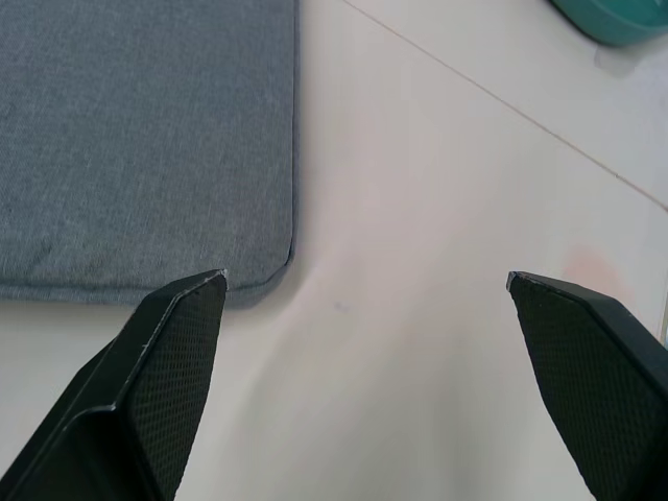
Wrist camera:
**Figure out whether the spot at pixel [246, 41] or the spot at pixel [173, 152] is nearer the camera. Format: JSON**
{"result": "spot at pixel [173, 152]"}

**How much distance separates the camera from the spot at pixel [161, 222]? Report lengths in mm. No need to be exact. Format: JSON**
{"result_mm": 163}

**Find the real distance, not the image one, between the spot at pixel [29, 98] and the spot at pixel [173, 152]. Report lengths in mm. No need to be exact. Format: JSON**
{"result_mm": 60}

